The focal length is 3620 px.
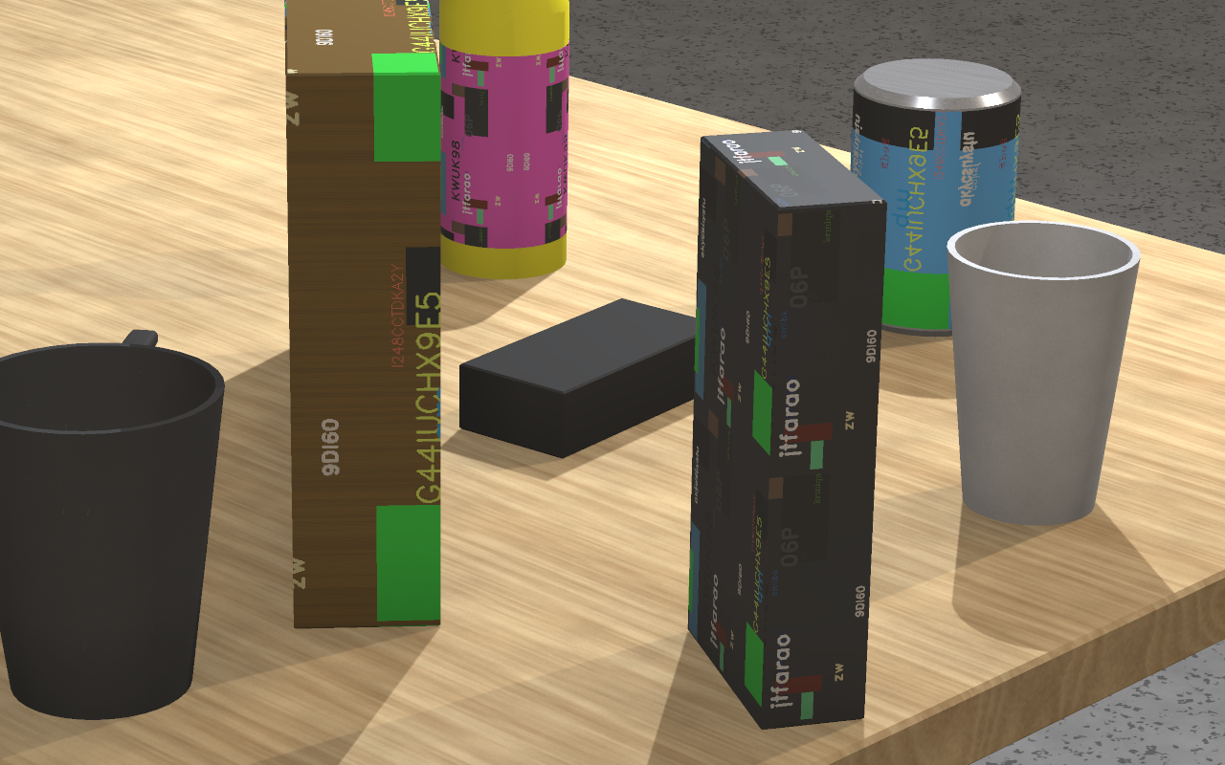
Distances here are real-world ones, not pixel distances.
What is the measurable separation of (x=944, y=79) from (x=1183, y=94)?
3052 mm

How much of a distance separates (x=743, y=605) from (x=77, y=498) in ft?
0.75

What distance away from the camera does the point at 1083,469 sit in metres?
1.40

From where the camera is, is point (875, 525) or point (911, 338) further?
point (911, 338)

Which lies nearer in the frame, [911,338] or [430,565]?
[430,565]

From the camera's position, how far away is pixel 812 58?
4718 millimetres

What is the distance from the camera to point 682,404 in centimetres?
152.1

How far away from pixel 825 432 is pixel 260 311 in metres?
0.49

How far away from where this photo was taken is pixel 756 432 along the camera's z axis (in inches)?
47.34

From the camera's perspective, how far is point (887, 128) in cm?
157.9

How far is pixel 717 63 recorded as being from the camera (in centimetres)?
468.8

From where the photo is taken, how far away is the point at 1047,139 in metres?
4.38

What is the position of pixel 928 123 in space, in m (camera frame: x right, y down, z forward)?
(0.137, -0.112, 1.570)

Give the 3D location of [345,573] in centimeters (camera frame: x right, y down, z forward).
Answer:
(-9.6, 6.8, 129.1)

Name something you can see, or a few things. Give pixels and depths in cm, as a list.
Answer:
- cup (1036, 362): 137.1 cm

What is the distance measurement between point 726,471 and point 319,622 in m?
0.17

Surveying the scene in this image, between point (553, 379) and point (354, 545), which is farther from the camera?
point (553, 379)

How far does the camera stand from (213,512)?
1401 millimetres
